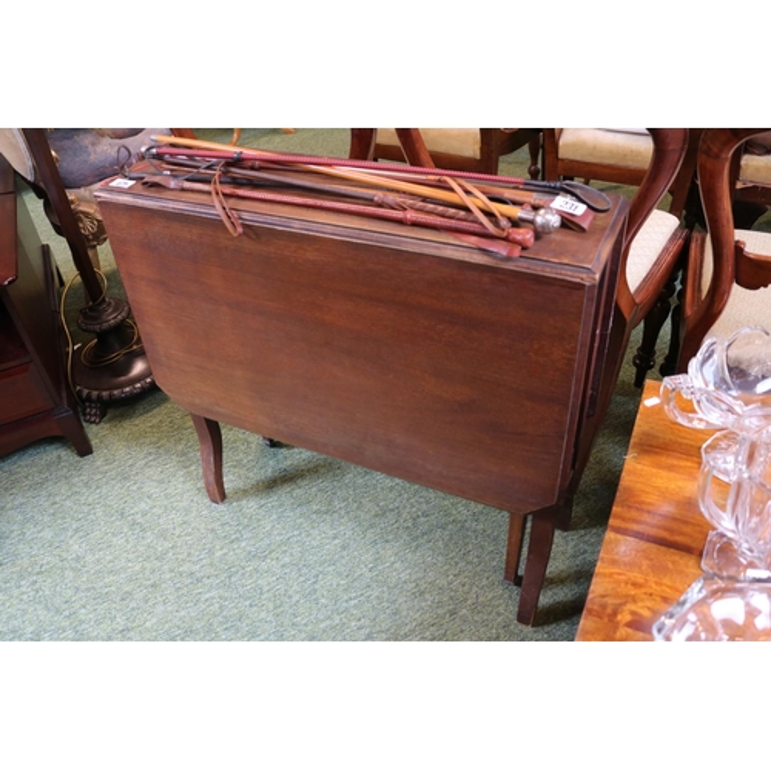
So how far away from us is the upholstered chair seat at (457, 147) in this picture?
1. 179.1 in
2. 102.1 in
2
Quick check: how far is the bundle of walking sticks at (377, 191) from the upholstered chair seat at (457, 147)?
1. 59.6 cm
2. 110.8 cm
2
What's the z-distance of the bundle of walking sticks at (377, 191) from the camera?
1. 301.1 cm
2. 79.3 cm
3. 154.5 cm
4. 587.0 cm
3
